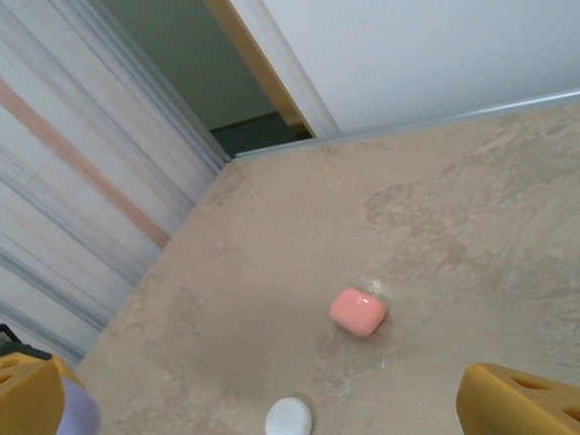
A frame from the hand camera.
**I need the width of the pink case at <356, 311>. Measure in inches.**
2.3 in

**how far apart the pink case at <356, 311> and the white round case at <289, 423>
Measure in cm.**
13.1 cm

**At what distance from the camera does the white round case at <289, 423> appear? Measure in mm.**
380 mm

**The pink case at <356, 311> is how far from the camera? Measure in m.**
0.417 m

